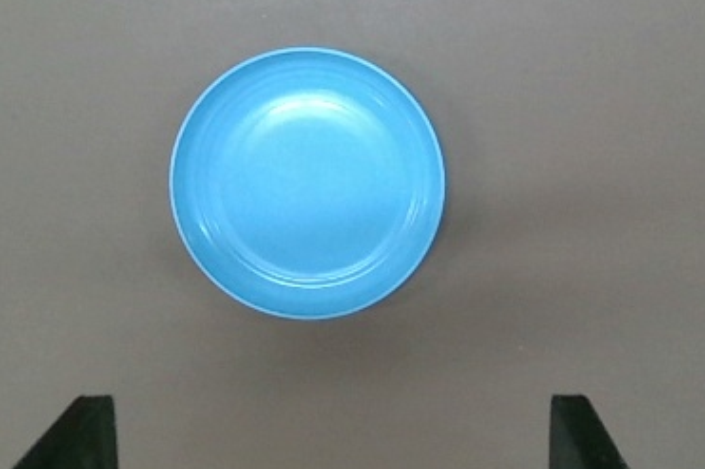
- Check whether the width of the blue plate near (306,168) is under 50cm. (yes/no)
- Yes
